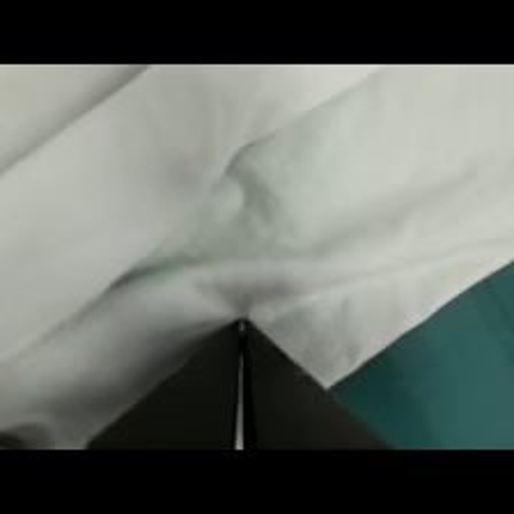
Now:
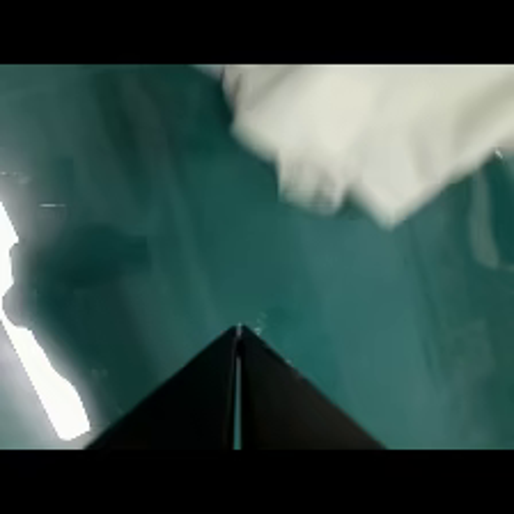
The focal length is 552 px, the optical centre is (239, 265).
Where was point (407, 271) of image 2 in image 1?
out of view
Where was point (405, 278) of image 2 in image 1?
out of view
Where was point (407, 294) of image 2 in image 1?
out of view
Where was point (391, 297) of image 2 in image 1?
out of view
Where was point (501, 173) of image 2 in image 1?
out of view
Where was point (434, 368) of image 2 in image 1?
out of view
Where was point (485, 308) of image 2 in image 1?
out of view
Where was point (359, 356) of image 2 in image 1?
out of view
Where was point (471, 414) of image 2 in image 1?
out of view
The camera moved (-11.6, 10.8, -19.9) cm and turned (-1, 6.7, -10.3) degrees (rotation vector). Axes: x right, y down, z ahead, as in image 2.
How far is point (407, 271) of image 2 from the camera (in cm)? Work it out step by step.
In image 1: out of view, so can't triangulate
Estimated depth ≈ 41.2 cm
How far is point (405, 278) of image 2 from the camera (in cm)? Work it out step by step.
In image 1: out of view, so can't triangulate
Estimated depth ≈ 41.2 cm
